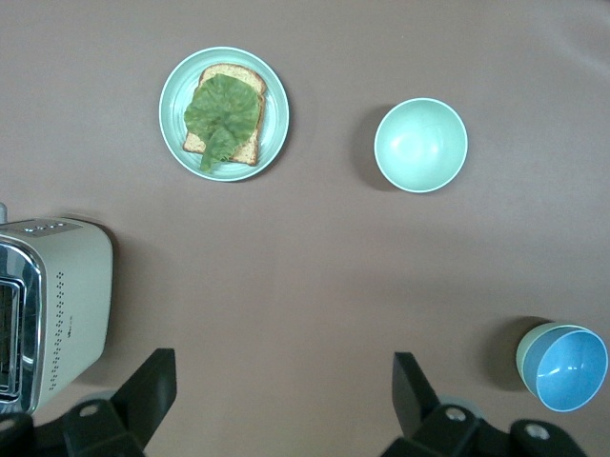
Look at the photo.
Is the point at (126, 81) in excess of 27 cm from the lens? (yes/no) yes
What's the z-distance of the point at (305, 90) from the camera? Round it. 58 cm
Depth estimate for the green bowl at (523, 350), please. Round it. 59 cm
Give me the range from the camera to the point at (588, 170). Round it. 59 cm
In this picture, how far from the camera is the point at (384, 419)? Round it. 65 cm
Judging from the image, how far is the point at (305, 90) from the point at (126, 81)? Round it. 28 cm
